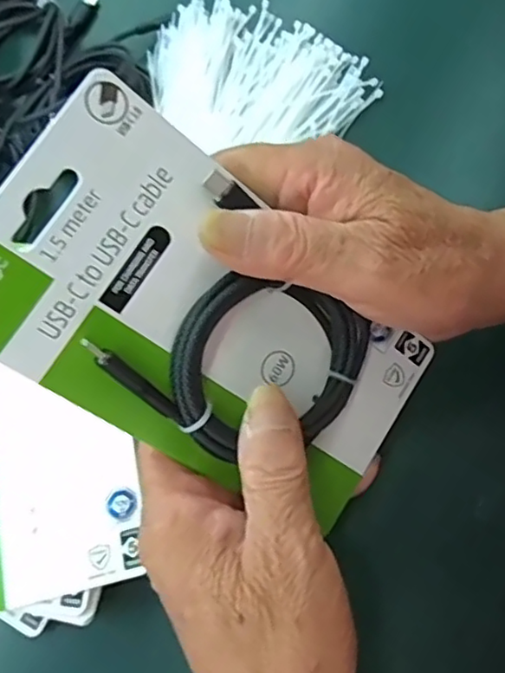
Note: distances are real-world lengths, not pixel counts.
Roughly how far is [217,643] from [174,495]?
51 millimetres

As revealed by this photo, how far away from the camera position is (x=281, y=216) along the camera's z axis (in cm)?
21.8

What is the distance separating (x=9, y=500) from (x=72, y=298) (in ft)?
0.457

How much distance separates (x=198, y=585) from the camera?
0.207 metres

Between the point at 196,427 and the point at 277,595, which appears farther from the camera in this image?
the point at 196,427

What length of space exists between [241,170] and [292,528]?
0.428 feet

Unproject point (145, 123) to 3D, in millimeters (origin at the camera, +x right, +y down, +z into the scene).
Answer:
(-36, -74, 217)

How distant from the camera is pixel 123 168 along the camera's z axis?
0.218m

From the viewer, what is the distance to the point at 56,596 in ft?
0.966

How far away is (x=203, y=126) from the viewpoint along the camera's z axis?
383 millimetres

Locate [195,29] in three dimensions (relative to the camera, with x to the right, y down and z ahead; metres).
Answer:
(-0.037, -0.202, 0.408)

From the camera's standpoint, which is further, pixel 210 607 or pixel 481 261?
pixel 481 261

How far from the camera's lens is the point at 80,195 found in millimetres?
214

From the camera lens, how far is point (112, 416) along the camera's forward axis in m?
0.230

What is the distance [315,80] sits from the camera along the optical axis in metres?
0.387

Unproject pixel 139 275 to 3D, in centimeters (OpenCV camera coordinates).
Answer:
(-4.0, -2.2, 22.5)

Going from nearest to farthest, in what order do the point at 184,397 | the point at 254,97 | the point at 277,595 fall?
the point at 277,595 < the point at 184,397 < the point at 254,97

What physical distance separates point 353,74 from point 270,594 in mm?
320

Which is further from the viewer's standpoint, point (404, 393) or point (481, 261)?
point (404, 393)

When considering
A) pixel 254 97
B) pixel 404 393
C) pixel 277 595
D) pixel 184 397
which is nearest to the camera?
pixel 277 595

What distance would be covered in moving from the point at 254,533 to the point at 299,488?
0.83 inches

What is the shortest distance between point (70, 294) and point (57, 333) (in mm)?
14

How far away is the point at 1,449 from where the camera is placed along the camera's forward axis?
1.027 feet
